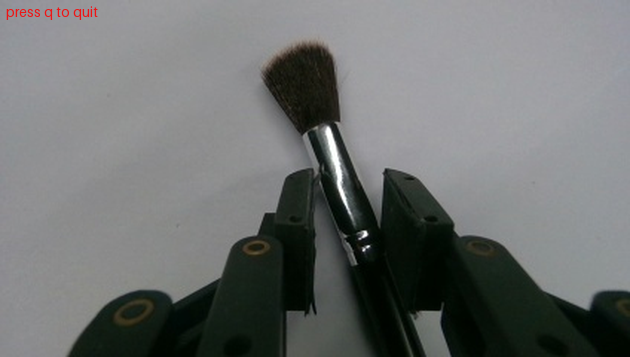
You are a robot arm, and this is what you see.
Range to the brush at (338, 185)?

I'd say 3.6in.

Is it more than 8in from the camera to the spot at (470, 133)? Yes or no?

no

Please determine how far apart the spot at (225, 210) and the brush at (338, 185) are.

I'd say 1.7in.

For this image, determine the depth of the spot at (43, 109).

4.8in.

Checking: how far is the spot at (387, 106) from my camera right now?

4.9in or so.

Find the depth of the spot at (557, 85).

Around 5.0in.

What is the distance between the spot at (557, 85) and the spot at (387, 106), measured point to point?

Looks like 2.7in.

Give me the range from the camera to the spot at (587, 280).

The depth is 4.3in.

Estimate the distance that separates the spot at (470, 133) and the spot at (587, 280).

2.5in

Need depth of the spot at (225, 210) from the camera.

About 4.5in.

